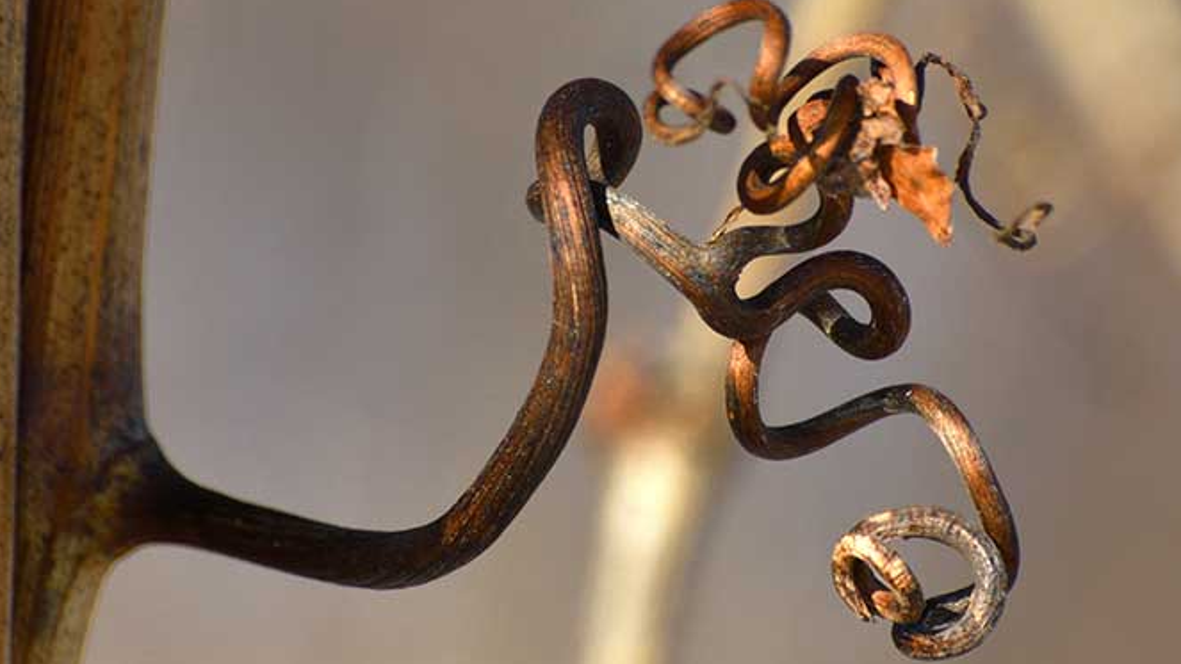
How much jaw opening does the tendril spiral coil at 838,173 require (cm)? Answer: From the image, the width of the tendril spiral coil at 838,173 is estimated at 1.3 cm.
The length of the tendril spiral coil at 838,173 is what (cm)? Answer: The object referred to as the tendril spiral coil at 838,173 is roughly 2.6 cm long.
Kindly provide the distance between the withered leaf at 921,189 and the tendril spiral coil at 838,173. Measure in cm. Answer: The 3D distance between the withered leaf at 921,189 and the tendril spiral coil at 838,173 comes to 0.4 cm.
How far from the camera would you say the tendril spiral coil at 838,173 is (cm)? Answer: The z-distance from the camera to the tendril spiral coil at 838,173 is 9.4 cm.
